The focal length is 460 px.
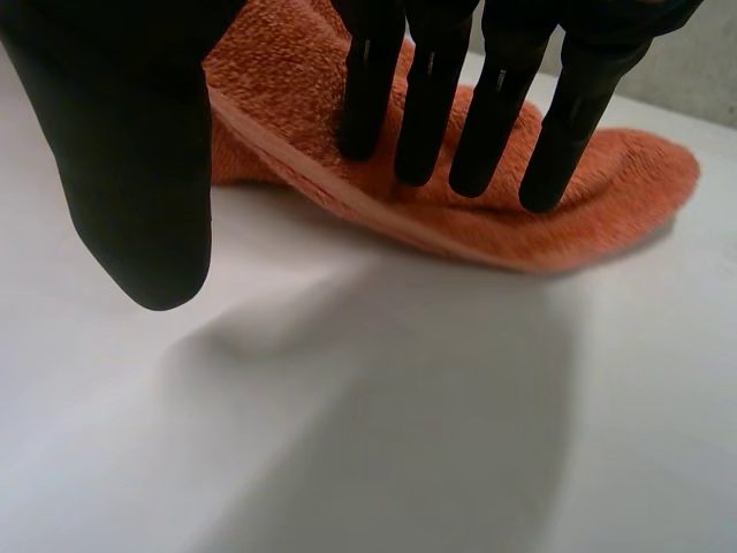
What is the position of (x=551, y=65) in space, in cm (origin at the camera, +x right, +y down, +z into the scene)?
(23.6, -26.3, 57.1)

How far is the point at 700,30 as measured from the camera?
0.481m

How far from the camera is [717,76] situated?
49.0 centimetres

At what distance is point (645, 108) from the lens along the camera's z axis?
20.52 inches

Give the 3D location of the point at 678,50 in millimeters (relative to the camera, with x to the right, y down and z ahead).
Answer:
(349, -247, 498)

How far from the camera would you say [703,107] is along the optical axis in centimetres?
50.8

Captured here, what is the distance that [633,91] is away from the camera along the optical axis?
1.760 ft

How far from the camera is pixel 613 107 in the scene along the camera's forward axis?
51.1 centimetres

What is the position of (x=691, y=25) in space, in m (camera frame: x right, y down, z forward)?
(0.352, -0.265, 0.484)

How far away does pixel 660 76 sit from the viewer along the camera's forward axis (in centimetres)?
51.7

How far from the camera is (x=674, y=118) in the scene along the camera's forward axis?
508mm

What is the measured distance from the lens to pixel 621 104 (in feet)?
1.712
